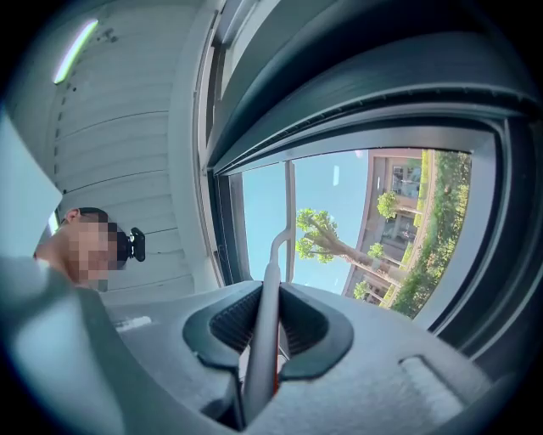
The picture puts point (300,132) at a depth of 10.8 centimeters.
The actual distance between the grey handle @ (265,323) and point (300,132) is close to 16.0 centimeters.
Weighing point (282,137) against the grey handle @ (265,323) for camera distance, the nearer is the grey handle @ (265,323).
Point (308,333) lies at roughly 6.3 centimeters from the camera.
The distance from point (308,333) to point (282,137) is 17.1 centimeters.
